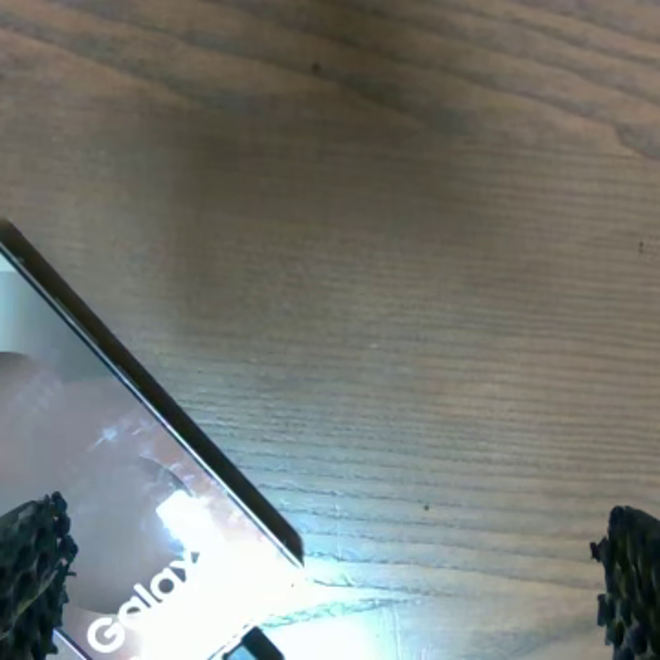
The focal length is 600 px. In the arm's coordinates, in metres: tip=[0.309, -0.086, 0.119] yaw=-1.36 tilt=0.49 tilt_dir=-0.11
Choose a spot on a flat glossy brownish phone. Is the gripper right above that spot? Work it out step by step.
Flat glossy brownish phone: at (33, 431)
Spot straight below the gripper: (288, 422)
Error right in the image ≈ -0.087 m
Error up in the image ≈ -0.001 m
Image right, in the arm's axes = (cos(yaw), sin(yaw)) = (cos(-1.36), sin(-1.36)) = (0.209, -0.978)
Image up, in the arm's axes = (-sin(yaw), cos(yaw)) = (0.978, 0.209)
Move = error right × image right + error up × image up = -0.087 × (0.209, -0.978) + (-0.001) × (0.978, 0.209) = (-0.019, 0.085) m
Goal = tip + move = (0.309, -0.086) + (-0.019, 0.085) = (0.290, -0.001) m
Distance to move = √((-0.019)² + 0.085²) = 0.087 m
Lined up (within 0.02 m)? 0.087 ≥ 0.02, so no
